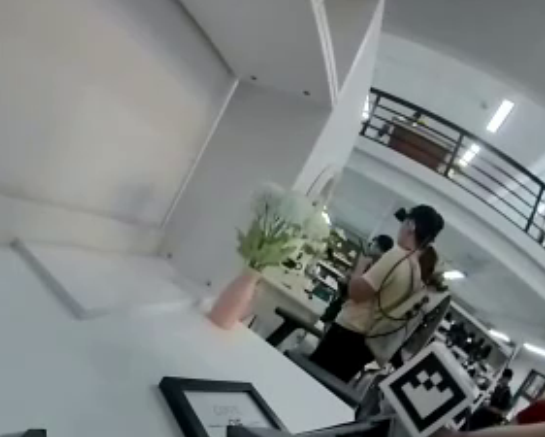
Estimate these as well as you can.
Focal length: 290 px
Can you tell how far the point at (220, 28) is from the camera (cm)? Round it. 54
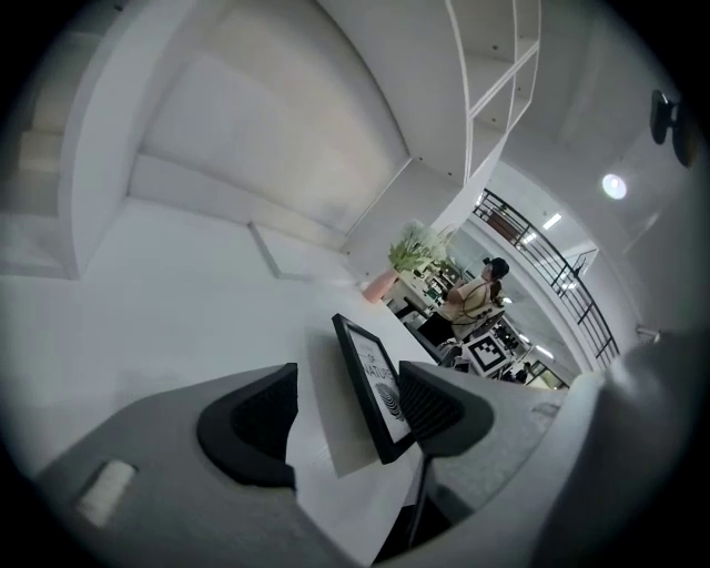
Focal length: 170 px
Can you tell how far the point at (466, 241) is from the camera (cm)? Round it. 378
